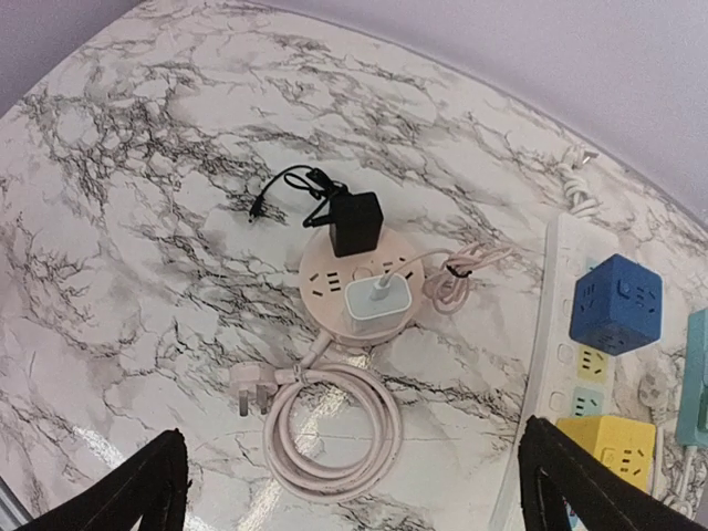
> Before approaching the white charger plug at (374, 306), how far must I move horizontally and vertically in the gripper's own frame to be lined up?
right: 1.9 cm, down: 4.6 cm
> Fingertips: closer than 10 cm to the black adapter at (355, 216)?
no
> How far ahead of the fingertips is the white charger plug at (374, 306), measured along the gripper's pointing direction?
14.8 cm
